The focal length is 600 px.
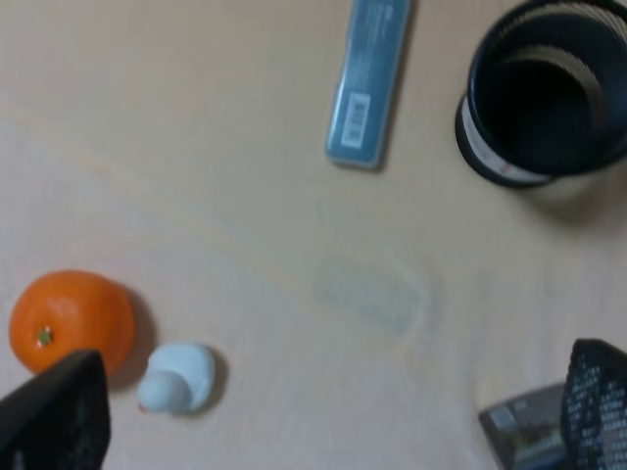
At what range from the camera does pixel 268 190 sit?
39.1cm

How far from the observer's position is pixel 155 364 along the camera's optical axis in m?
0.379

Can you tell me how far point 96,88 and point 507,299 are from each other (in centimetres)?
30.2

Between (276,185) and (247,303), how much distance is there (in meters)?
0.080

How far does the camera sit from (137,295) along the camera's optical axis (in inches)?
15.83

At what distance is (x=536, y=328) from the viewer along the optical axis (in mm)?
370

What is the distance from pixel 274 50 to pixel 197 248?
0.458 ft

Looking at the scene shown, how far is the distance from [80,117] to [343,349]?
0.770ft

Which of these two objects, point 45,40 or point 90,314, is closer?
point 90,314

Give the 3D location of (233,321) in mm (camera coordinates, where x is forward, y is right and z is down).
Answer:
(394, -54, 57)

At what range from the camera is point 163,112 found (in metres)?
0.400

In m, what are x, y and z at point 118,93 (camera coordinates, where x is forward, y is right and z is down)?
(0.404, -0.133, -0.095)

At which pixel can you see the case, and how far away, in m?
(368,77), 0.366 m

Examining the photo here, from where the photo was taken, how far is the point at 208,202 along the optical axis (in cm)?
39.6

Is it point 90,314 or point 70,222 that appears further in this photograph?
point 70,222

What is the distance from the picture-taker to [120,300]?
37.3 cm

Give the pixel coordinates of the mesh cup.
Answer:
(547, 93)

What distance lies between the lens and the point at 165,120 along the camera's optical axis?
0.400 metres
